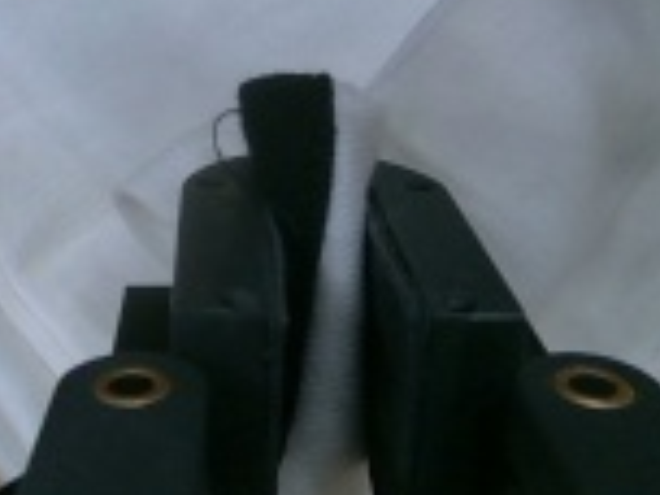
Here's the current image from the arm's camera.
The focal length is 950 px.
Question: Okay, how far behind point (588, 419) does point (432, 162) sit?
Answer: 0.053 metres

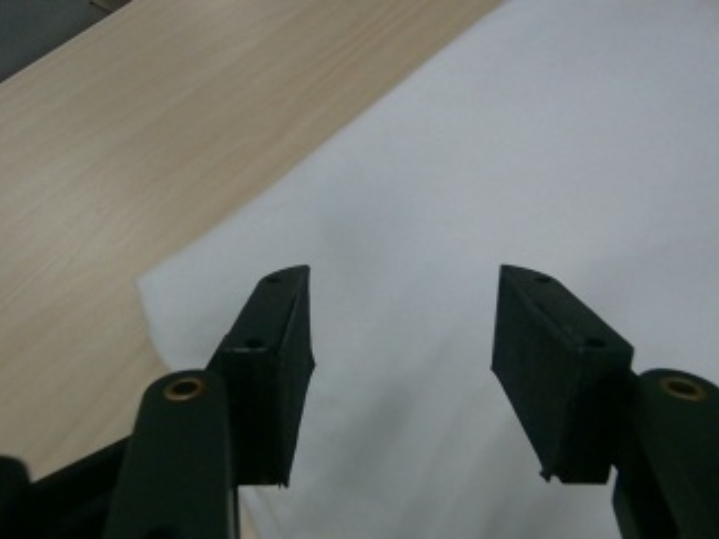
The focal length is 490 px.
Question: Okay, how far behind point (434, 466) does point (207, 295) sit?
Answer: 0.047 metres

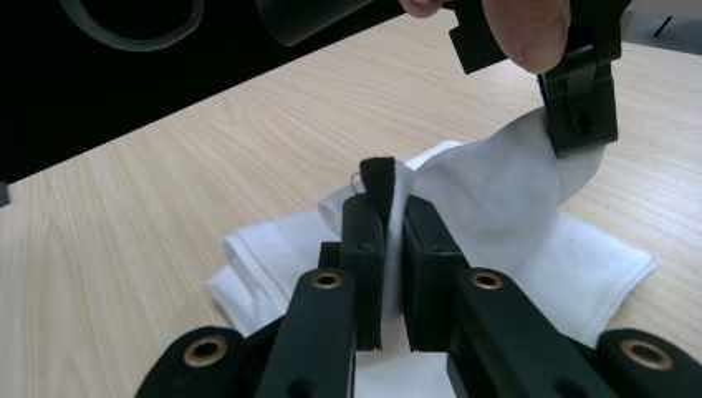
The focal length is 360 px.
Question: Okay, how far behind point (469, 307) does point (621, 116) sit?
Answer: 0.215 metres

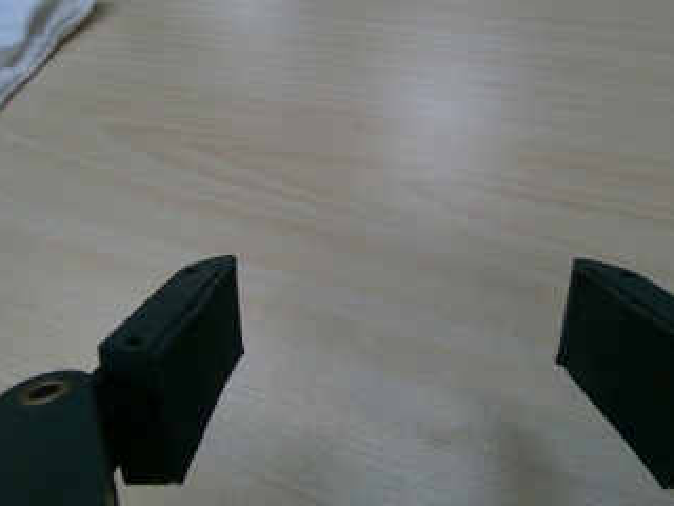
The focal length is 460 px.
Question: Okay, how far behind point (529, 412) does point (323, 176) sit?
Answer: 0.064 metres

